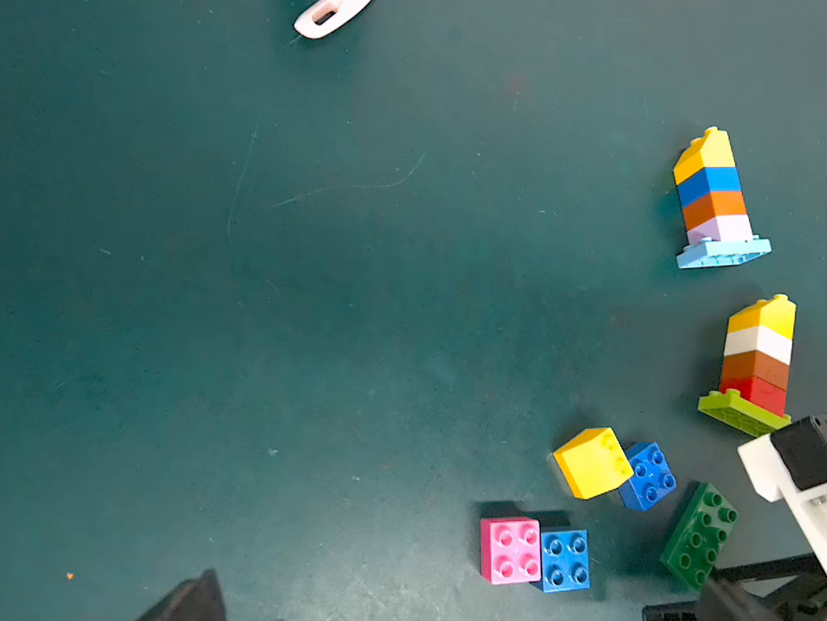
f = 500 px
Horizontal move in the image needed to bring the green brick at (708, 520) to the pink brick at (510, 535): left.
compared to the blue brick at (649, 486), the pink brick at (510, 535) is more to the left in this shot.
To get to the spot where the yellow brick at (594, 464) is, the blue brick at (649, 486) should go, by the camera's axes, 4 centimeters left, 2 centimeters up and 2 centimeters back.
